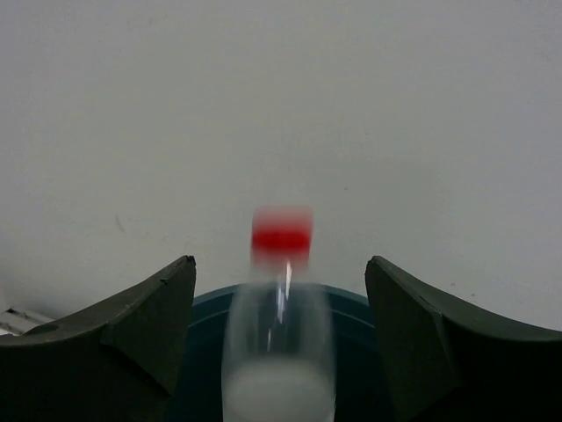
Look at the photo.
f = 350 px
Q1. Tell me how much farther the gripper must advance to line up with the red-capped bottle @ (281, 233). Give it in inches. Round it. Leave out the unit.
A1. 6

